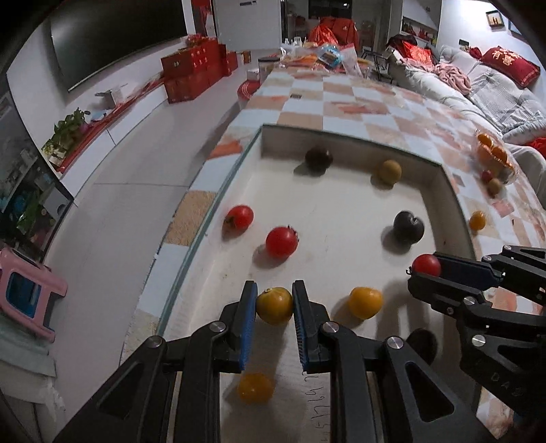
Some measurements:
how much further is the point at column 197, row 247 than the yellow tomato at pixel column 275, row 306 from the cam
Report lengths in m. I'd say 0.020m.
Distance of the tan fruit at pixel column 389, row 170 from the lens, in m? Approximately 0.183m.
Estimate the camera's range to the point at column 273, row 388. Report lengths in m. Its depth is about 0.102m.
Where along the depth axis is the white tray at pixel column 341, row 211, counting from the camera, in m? 0.176m, roughly.
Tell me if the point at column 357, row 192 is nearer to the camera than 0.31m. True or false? true
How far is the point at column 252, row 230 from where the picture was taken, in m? 0.167m, roughly.
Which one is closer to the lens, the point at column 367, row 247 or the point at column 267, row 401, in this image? Pretty sure it's the point at column 267, row 401.
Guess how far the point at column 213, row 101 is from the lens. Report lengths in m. 1.609m from the camera.
